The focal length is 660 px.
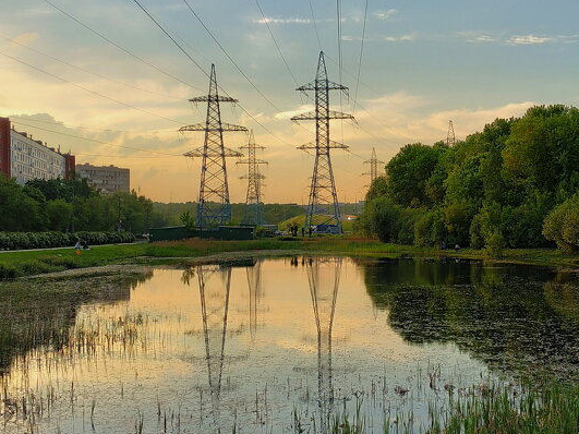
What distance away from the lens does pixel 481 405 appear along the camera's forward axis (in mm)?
12579

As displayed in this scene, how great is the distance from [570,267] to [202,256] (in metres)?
38.5

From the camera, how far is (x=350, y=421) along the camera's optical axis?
41.1 ft

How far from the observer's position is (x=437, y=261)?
6979cm

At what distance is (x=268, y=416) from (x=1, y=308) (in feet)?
65.3

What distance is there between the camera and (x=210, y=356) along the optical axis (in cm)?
1966

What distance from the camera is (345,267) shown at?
61302 mm

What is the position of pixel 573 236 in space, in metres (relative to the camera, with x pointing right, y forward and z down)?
(25.71, 58.06, 1.76)

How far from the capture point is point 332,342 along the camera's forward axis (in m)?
21.7

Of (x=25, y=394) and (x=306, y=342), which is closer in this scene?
(x=25, y=394)

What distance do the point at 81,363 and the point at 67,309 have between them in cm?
1225

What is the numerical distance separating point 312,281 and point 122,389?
98.8ft

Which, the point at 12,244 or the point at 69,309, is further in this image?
the point at 12,244

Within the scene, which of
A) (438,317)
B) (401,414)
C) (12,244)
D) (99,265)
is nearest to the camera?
(401,414)

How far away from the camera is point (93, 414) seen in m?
13.7

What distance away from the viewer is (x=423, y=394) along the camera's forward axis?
1454 cm

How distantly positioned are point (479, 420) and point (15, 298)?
1092 inches

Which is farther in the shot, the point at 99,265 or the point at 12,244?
the point at 12,244

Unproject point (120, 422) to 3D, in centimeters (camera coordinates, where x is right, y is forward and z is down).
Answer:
(-320, 1311, 395)

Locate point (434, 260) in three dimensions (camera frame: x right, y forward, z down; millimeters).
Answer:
(16027, 71848, 4773)

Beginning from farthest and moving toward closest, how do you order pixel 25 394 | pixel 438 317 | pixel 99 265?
pixel 99 265 → pixel 438 317 → pixel 25 394

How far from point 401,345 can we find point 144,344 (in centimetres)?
819

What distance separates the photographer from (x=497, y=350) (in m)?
19.3
